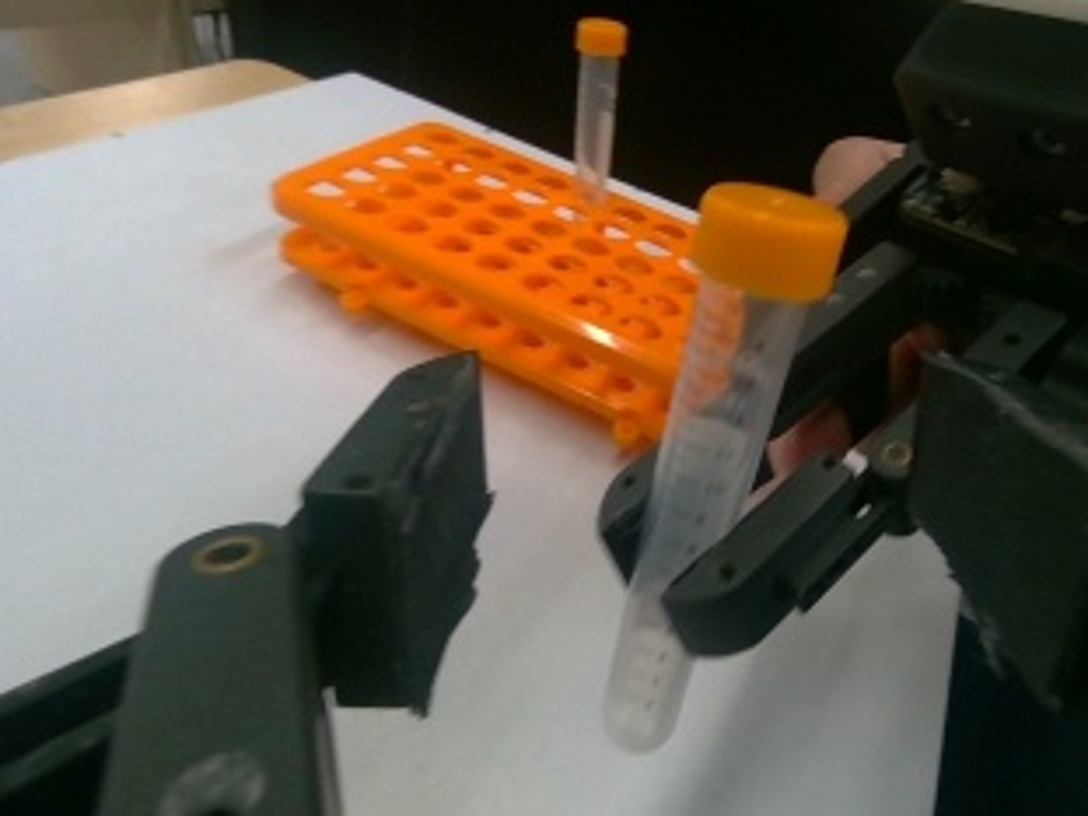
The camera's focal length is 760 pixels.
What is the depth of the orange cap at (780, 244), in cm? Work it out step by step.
Real size ≈ 2.0 cm
Endpoints: (696, 224), (839, 259)
Size in pixels = √((839 − 696)² + (259 − 224)²) = 147 px
Distance from the camera = focal length × real size / size in pixels = 760 × 2.0 / 147 = 10.3 cm
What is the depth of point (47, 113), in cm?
47.1
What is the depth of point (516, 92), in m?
1.197
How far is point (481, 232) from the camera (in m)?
0.345
